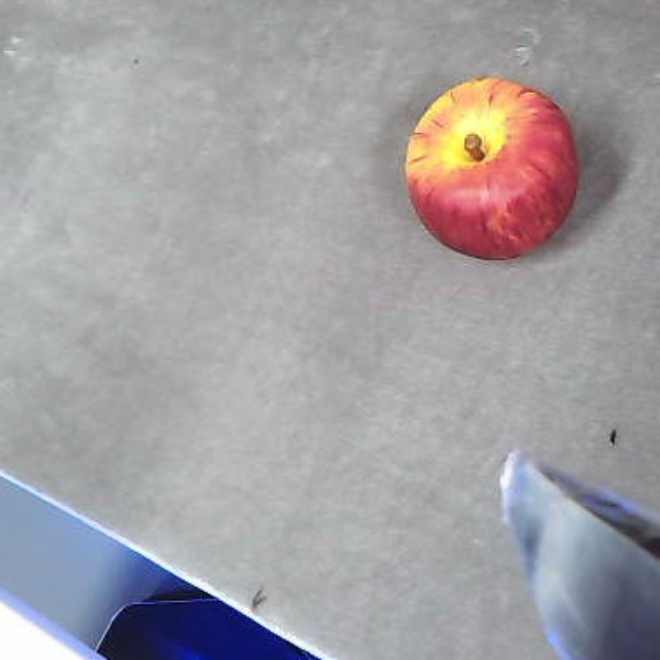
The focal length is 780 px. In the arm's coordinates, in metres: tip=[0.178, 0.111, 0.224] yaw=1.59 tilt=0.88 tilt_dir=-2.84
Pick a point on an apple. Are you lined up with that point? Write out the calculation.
Apple: at (493, 166)
Going straight down, the gripper lands at: (405, 618)
Error right in the picture ≈ 0.057 m
Error up in the picture ≈ 0.161 m
Picture right, in the arm's axes = (cos(yaw), sin(yaw)) = (cos(1.59), sin(1.59)) = (-0.019, 1.000)
Picture up, in the arm's axes = (-sin(yaw), cos(yaw)) = (-1.000, -0.019)
Move = error right × picture right + error up × picture up = 0.057 × (-0.019, 1.000) + 0.161 × (-1.000, -0.019) = (-0.162, 0.054) m
Goal = tip + move = (0.178, 0.111) + (-0.162, 0.054) = (0.016, 0.165) m
Length of the move = √((-0.162)² + 0.054²) = 0.171 m
Lined up (within 0.02 m)? 0.171 ≥ 0.02, so no
